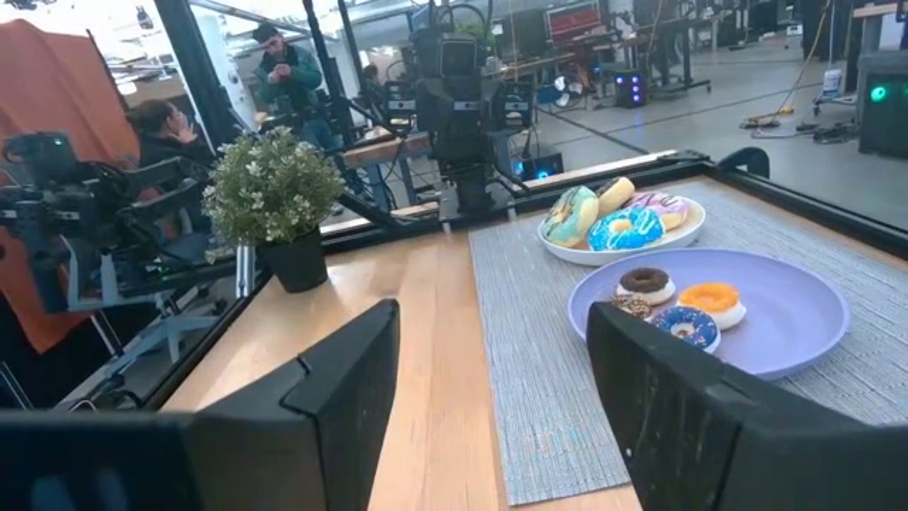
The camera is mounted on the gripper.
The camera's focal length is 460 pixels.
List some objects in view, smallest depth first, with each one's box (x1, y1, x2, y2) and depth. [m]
1. gray woven placemat: [470, 182, 908, 505]; 0.309 m
2. purple plate: [568, 248, 848, 380]; 0.355 m
3. orange frosted donut: [678, 282, 746, 329]; 0.366 m
4. chocolate donut: [616, 268, 675, 307]; 0.414 m
5. white bowl: [538, 197, 707, 267]; 0.499 m
6. blue frosted donut: [587, 207, 665, 251]; 0.510 m
7. pink frosted donut: [624, 192, 690, 231]; 0.549 m
8. green frosted donut: [543, 186, 599, 247]; 0.554 m
9. chocolate donut: [596, 177, 636, 217]; 0.581 m
10. potted plant: [204, 128, 343, 292]; 0.585 m
11. orange curtain: [0, 20, 139, 353]; 2.451 m
12. black computer tower: [614, 70, 648, 108]; 4.958 m

